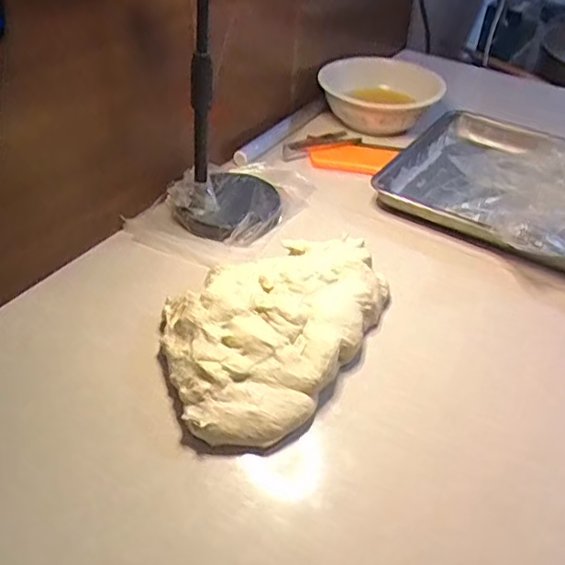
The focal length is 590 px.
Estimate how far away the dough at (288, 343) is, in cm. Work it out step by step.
Endpoints: (163, 307), (386, 307)
Real span ≈ 28.2 cm
Apparent span = 386 - 163 = 223 px
Depth = focal length · real span / apparent span = 590 · 28.2 / 223 = 74.6 cm
